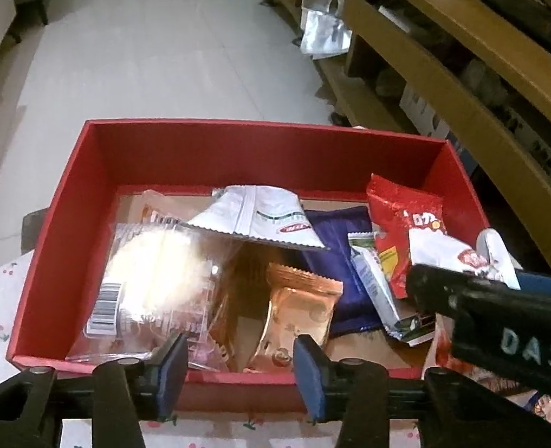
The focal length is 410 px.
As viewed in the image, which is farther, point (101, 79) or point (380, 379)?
point (101, 79)

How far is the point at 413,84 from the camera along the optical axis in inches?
20.47

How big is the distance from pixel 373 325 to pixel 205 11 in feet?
4.359

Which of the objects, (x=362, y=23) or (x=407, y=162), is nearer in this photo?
(x=407, y=162)

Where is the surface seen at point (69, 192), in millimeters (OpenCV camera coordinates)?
(-128, -21, 229)

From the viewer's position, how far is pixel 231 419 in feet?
0.709

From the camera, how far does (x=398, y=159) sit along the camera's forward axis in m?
0.308

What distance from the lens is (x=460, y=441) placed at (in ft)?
0.201

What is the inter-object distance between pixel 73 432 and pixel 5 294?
115mm

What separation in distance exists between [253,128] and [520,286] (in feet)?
0.656

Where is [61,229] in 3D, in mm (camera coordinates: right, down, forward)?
(-127, 2, 219)

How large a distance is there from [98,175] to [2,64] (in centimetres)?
110.0

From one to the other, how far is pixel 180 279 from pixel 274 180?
5.80 inches

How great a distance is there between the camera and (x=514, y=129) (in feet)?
1.342

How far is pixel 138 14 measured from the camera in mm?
1230

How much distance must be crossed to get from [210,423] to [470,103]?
1.395 feet

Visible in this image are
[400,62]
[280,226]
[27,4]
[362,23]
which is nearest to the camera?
[280,226]

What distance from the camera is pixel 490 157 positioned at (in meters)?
0.406

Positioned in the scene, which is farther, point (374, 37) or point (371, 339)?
point (374, 37)

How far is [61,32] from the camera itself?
113.0 centimetres

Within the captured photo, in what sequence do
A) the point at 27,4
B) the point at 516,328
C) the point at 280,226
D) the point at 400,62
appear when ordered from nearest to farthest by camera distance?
1. the point at 516,328
2. the point at 280,226
3. the point at 400,62
4. the point at 27,4

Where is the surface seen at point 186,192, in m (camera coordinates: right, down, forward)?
(-0.070, -0.025, 0.315)

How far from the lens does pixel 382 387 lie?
0.087m
